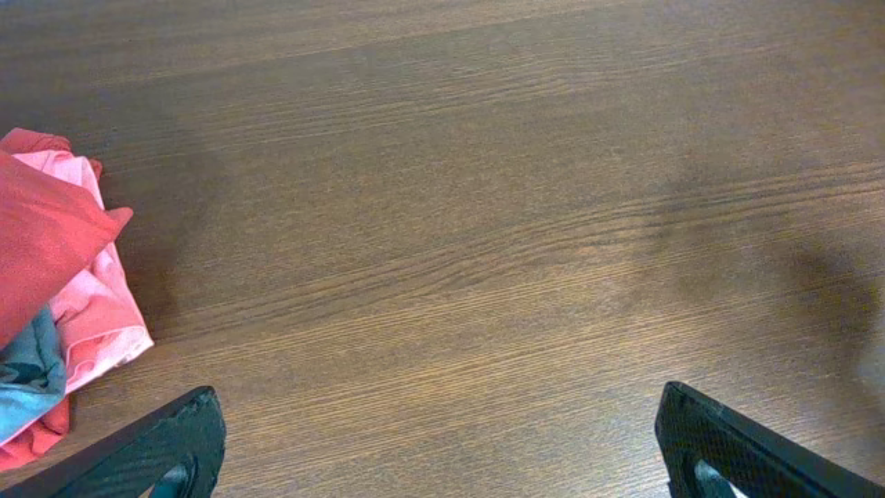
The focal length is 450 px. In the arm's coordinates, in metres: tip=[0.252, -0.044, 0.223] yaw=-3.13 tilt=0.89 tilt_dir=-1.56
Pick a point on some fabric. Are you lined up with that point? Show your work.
Fabric: at (32, 365)
Going straight down, the gripper lands at: (437, 443)
Offset right in the picture ≈ -0.240 m
Offset up in the picture ≈ 0.037 m
Picture right, in the arm's axes = (cos(yaw), sin(yaw)) = (cos(-3.13), sin(-3.13)) = (-1.000, -0.012)
Picture up, in the arm's axes = (-sin(yaw), cos(yaw)) = (0.012, -1.000)
Move = offset right × picture right + offset up × picture up = -0.240 × (-1.000, -0.012) + 0.037 × (0.012, -1.000) = (0.240, -0.034) m
Goal = tip + move = (0.252, -0.044) + (0.240, -0.034) = (0.492, -0.078) m
Distance to move = √(0.240² + (-0.034)²) = 0.242 m
Lined up (within 0.02 m)? 0.242 ≥ 0.02, so no
